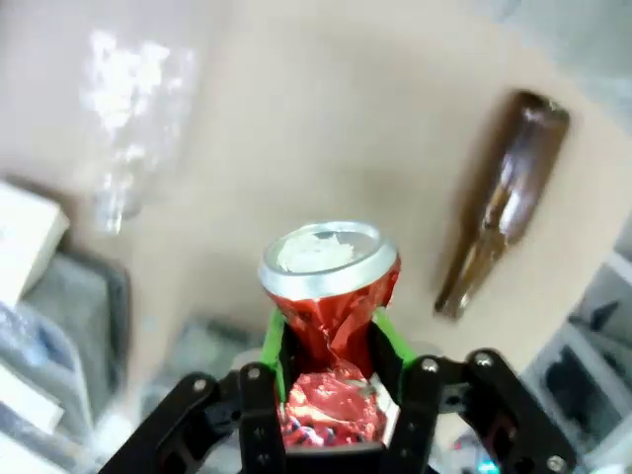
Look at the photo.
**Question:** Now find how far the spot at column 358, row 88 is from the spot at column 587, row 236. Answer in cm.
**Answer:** 21.5

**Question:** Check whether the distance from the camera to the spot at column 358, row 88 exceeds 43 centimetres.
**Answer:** no

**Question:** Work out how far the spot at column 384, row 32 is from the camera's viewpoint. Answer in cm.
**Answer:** 20.2

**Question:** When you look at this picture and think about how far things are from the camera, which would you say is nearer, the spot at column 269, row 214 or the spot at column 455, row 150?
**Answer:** spot at column 455, row 150

